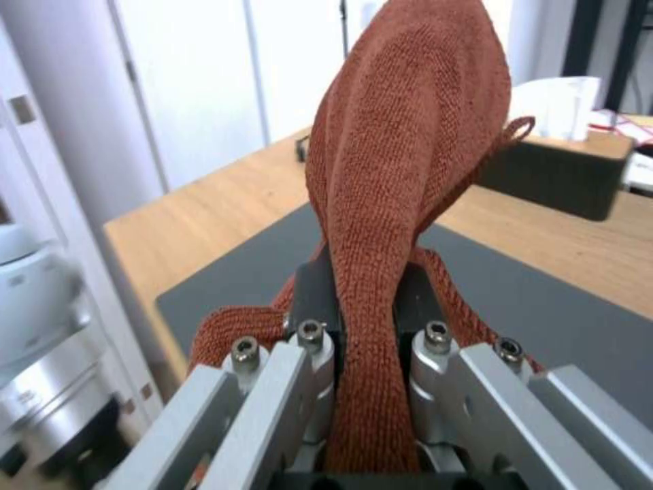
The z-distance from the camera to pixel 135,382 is 1.17 meters.
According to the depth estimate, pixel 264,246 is 0.57 meters from the camera.
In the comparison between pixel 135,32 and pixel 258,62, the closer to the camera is pixel 135,32.
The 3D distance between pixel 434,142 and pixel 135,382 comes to 1.33 meters.
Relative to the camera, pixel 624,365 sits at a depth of 0.35 meters.
